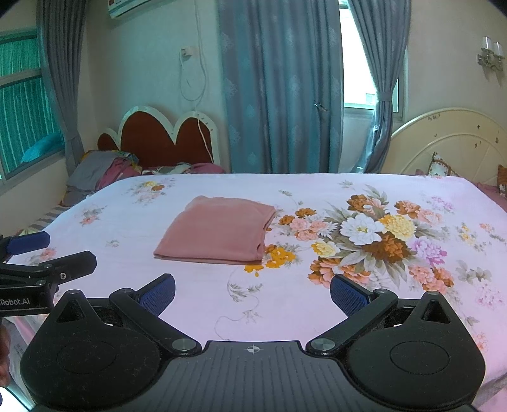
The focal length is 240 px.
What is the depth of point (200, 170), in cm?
181.0
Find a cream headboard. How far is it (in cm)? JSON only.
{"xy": [414, 140], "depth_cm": 136.9}
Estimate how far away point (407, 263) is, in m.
0.438
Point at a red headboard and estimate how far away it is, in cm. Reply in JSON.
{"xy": [146, 133], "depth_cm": 186.7}
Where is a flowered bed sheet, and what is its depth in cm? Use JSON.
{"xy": [407, 235], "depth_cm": 52.5}
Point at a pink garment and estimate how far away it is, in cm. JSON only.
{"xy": [215, 229], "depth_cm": 56.1}
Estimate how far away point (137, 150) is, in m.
1.953
